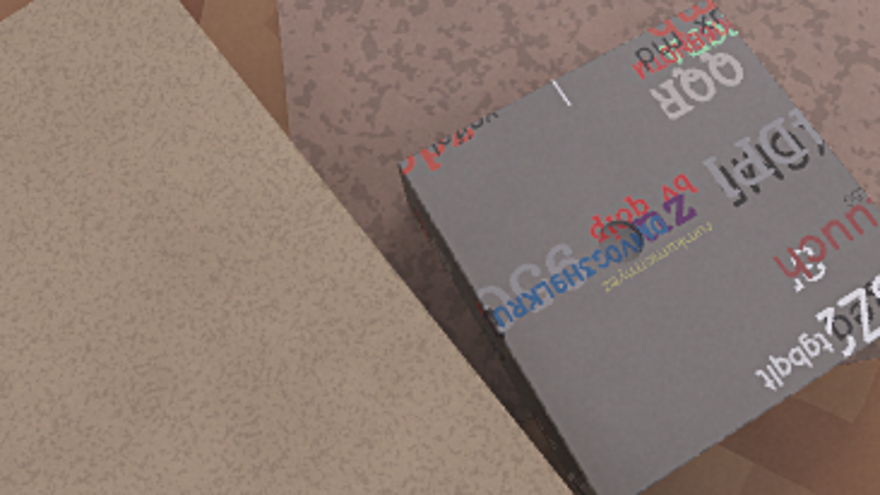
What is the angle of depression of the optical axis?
72°

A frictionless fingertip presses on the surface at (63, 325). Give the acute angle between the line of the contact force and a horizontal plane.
90°

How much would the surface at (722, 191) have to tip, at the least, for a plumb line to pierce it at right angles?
0°

